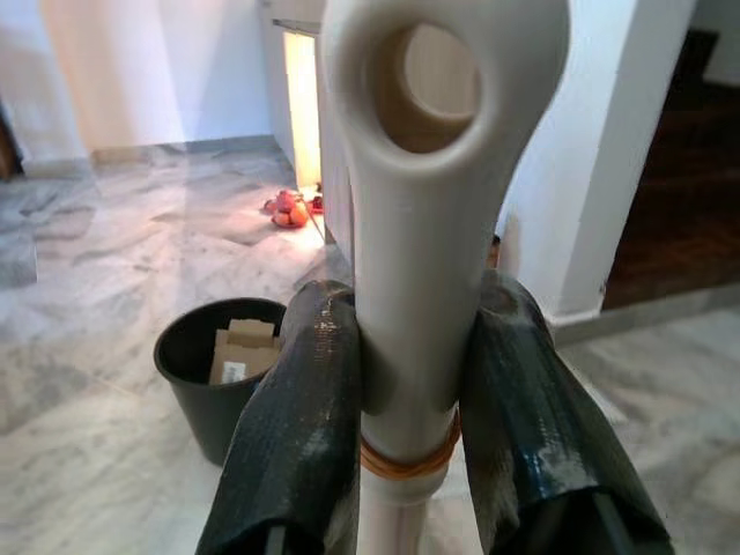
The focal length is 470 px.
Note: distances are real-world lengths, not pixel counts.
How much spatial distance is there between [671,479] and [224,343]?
3.181 ft

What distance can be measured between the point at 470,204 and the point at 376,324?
0.026 m

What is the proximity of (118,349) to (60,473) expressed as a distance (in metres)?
0.403

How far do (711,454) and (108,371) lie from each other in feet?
4.742

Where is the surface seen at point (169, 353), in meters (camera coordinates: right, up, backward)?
(-0.407, -0.152, -0.929)

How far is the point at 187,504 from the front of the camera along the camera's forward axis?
918 millimetres

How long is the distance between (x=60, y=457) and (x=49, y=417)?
0.471 ft

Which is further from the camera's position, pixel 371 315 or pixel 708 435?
pixel 708 435

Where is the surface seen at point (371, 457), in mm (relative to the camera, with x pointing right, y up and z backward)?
(-1, -38, -99)

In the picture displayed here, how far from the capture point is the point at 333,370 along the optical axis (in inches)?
2.63

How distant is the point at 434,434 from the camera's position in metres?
0.094

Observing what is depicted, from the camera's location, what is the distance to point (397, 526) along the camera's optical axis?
11.8cm

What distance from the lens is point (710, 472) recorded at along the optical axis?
96.9 cm

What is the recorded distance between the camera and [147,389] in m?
1.183

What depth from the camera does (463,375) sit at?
8.6 centimetres

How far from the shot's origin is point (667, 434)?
1.051m

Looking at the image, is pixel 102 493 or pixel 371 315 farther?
pixel 102 493

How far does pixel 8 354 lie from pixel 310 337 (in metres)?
1.606

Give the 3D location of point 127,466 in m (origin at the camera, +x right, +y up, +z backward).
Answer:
(-0.523, -0.401, -0.989)

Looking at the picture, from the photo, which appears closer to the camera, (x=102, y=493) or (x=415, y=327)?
(x=415, y=327)

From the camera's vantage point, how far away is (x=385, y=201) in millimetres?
64
